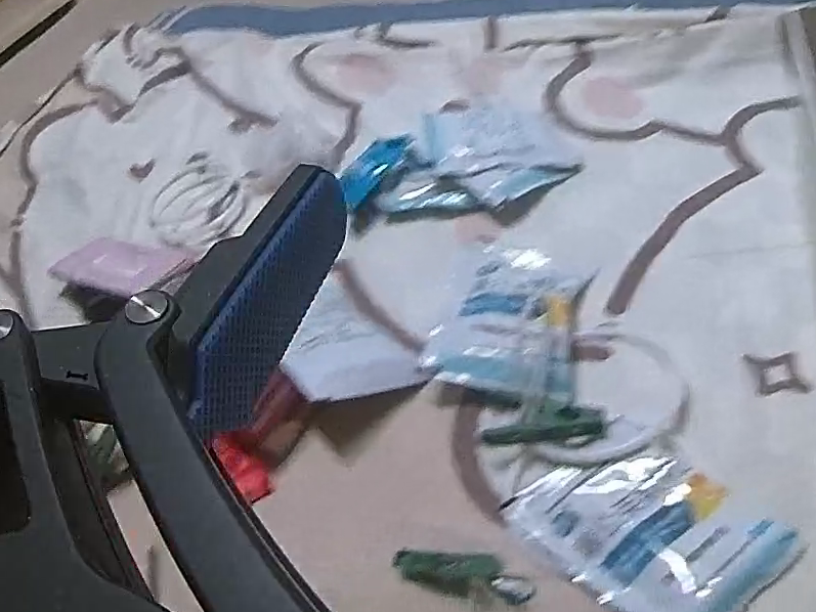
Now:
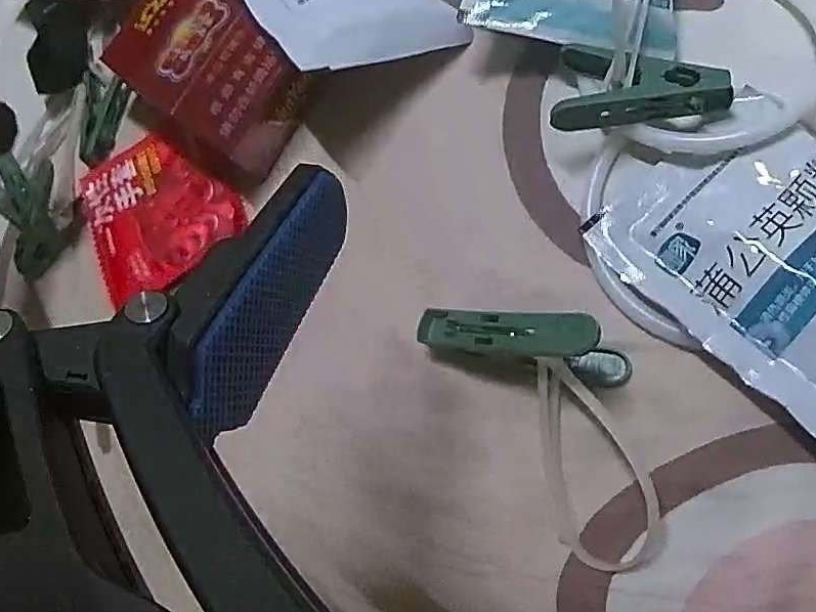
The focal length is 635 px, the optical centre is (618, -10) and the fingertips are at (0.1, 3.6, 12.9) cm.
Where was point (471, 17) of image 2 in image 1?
[426, 371]
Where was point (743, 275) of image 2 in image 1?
[605, 537]
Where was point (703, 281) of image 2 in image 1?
[580, 540]
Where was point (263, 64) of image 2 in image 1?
[281, 388]
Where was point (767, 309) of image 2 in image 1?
[620, 557]
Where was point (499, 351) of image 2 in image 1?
[444, 574]
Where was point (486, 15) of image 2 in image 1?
[436, 369]
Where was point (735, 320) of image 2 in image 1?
[600, 564]
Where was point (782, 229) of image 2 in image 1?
[633, 510]
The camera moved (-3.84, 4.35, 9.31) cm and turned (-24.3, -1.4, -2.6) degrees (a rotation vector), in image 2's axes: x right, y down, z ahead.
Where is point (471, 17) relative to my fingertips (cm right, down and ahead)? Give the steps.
Same point in image 1: (426, 371)
Lens distortion: too large to triangulate
Depth by eye ≈ 19.0 cm
Right of the camera = (x - centre x) * depth / focal length = (471 - 618) * 19.0 / 635 = -4.4 cm
Down from the camera = (y - centre y) * depth / focal length = (17 - (-10)) * 19.0 / 635 = 0.8 cm
From the fingertips = (right, down, depth) - fingertips = (-4.4, 0.8, 19.0) - (0.1, 3.6, 12.9) = (-4.5, -2.8, 6.1) cm
Between the fingers? no
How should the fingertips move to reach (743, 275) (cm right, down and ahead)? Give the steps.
Same point in image 1: (605, 537)
Lens distortion: too large to triangulate
Depth by eye ≈ 14.4 cm
Right of the camera ≈ 3.1 cm
Down from the camera ≈ 7.1 cm
From the fingertips = (right, down, depth) - fingertips = (3.1, 7.1, 14.4) - (0.1, 3.6, 12.9) = (3.0, 3.5, 1.5) cm
Between the fingers? no
